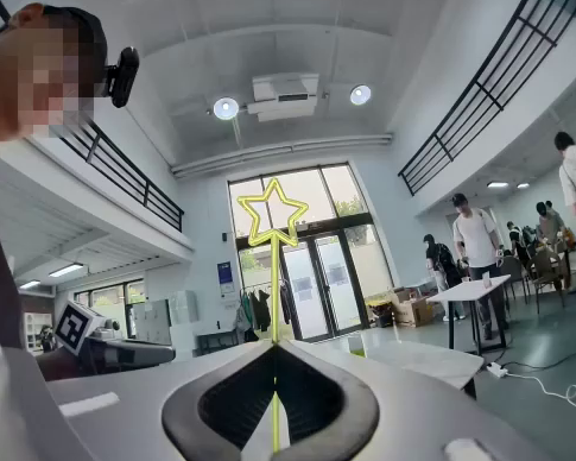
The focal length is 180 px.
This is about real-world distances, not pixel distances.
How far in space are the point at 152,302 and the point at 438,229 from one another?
22.951 feet

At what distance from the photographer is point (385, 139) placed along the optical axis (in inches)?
185.00

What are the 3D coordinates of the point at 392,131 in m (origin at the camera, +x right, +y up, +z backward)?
(2.951, 2.857, -4.503)

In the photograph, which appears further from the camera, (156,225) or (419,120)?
(419,120)

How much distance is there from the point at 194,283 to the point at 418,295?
467.7 centimetres

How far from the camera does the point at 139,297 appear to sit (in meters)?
3.39

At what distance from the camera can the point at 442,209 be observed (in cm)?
424.9

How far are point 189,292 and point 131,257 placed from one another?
165.0 centimetres

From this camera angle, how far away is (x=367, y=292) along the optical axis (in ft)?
12.52

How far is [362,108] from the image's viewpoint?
15.528ft

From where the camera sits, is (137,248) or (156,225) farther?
(137,248)

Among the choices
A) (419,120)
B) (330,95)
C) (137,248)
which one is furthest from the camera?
(330,95)

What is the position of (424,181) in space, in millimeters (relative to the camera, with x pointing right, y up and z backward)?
(3351, 1283, -3868)

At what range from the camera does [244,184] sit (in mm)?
4630

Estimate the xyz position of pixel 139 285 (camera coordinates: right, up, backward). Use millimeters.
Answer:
(-3675, -1282, -3489)

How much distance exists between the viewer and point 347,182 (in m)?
4.93

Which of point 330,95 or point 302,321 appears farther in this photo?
point 330,95

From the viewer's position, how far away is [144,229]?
2.24 metres

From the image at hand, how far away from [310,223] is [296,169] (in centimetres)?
167.9

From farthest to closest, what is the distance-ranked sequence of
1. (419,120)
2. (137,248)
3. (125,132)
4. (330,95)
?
(330,95), (419,120), (137,248), (125,132)

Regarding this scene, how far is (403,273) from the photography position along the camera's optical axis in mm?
3682

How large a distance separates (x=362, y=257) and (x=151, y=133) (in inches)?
215.08

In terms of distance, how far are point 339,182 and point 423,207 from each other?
2252 mm
